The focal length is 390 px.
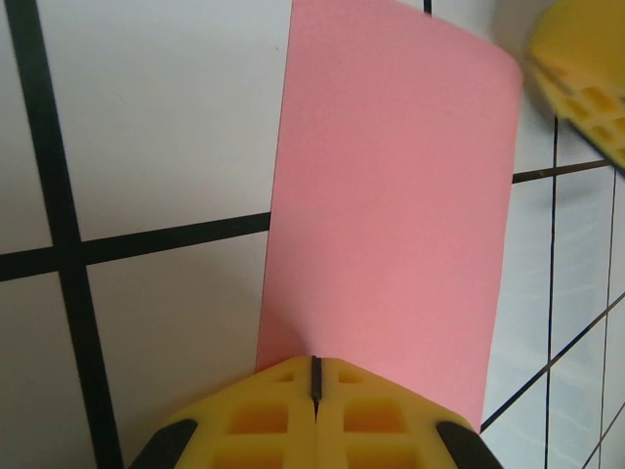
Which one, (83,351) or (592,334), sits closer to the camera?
(83,351)

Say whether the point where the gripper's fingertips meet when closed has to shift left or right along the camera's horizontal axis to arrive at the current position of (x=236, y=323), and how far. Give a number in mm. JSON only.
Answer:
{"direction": "left", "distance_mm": 17}

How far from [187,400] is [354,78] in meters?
0.084

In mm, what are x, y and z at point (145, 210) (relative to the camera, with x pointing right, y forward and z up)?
(-30, 69, 5)

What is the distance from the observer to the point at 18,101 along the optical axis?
56mm

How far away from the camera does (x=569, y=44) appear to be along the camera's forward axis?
0.112 m

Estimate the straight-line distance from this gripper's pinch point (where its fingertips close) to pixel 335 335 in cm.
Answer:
1.2

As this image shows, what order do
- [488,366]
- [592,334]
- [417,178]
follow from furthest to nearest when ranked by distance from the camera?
[592,334], [488,366], [417,178]

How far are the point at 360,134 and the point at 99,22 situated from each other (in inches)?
2.42

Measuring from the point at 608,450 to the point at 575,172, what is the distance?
0.781ft

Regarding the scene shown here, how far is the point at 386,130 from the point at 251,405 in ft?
0.252

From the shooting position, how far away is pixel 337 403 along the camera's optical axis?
69mm

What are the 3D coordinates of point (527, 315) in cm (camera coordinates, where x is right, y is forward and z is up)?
(10.0, 17.7, -3.6)

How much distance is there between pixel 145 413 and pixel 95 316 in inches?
0.85

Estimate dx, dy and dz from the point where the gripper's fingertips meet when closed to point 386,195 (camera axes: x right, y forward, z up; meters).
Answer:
(0.020, 0.015, 0.046)

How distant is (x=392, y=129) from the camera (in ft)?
0.353

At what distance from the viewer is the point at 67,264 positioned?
6.2 cm

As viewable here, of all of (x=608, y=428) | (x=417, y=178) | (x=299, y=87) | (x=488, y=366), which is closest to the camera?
(x=299, y=87)

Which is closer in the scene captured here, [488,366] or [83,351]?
[83,351]

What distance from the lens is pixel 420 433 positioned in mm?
60

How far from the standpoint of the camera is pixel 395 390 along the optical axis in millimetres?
74

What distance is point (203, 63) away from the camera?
0.073 meters

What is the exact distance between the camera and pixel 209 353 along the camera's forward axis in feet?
0.259

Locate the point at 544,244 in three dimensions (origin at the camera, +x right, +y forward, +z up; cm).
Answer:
(11.1, 18.3, -0.4)

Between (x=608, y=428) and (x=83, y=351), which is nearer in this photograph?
(x=83, y=351)

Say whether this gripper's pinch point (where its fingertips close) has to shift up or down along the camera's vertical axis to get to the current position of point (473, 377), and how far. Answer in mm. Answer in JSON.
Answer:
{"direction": "down", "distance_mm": 21}

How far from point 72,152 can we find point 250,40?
0.134 ft
